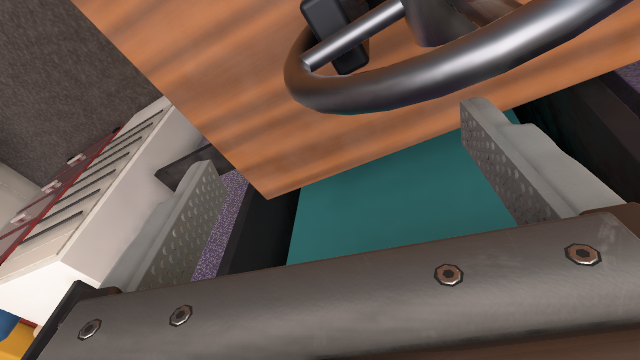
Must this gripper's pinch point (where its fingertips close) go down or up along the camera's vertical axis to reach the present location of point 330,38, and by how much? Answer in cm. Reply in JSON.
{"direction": "up", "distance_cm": 6.2}

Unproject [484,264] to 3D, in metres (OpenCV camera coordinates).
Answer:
(0.028, 0.014, 0.057)

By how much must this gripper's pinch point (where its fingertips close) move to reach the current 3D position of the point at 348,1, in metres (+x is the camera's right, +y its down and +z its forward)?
(0.012, -0.095, 0.053)

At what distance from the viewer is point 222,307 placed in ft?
0.212

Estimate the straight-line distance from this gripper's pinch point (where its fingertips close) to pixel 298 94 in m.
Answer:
0.031

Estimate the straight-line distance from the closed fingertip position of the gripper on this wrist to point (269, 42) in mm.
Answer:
204

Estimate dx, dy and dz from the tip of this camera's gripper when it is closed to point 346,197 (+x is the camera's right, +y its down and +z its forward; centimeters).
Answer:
(3.4, 3.9, 35.6)

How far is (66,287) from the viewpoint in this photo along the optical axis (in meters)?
0.726

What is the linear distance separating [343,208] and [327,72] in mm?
224

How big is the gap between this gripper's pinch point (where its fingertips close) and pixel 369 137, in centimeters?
23.2

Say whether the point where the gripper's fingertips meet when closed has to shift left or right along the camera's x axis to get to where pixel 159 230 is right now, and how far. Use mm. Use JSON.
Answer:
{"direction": "left", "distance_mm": 61}

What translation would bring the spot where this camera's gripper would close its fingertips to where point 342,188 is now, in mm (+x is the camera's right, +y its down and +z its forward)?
(29, 26, 375)

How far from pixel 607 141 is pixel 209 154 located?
2.431 ft

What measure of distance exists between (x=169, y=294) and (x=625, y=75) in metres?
0.516

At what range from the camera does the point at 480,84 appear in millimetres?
321

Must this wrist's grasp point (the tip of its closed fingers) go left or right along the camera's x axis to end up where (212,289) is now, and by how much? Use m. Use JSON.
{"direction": "left", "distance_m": 0.028}

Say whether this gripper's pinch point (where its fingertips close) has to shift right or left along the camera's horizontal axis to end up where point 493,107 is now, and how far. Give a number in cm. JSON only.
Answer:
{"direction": "right", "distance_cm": 5.8}

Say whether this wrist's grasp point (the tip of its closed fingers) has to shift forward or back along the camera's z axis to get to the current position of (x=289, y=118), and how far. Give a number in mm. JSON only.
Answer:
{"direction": "forward", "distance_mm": 217}

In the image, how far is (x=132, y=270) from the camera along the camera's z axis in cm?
10.1

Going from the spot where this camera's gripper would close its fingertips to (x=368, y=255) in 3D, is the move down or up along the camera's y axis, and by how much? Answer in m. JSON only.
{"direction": "down", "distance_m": 0.028}
